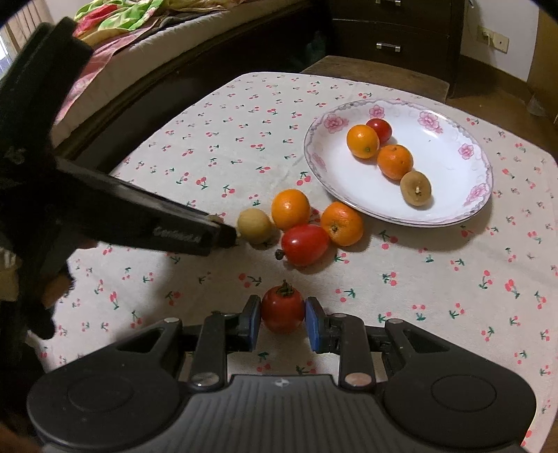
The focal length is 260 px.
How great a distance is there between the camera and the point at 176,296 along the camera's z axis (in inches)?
8.07

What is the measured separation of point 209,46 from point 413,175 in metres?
0.506

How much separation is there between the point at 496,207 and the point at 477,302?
0.109 meters

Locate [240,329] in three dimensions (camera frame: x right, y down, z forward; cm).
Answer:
(-1.6, 3.5, 9.8)

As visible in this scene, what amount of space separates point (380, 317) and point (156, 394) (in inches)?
6.22

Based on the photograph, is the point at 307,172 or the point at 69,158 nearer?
the point at 307,172

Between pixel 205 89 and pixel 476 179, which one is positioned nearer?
pixel 476 179

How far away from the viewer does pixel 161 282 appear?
8.46 inches

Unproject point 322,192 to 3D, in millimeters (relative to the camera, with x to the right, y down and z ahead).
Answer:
(38, -47, 236)

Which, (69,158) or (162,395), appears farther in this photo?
(69,158)

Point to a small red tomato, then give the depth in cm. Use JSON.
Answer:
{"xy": [282, 308], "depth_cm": 13.2}

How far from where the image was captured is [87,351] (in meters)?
0.185

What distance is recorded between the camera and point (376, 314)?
171 millimetres

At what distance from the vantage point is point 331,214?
193 mm

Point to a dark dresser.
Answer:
[394,31]

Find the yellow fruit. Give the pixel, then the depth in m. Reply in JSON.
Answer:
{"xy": [254, 226], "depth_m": 0.206}

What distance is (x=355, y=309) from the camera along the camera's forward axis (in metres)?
0.176

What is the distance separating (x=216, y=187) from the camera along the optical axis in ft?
0.867

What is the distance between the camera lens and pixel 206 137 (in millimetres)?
318

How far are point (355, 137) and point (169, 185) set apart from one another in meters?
0.210

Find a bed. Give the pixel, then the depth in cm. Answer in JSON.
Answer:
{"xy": [139, 41], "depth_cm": 29.6}
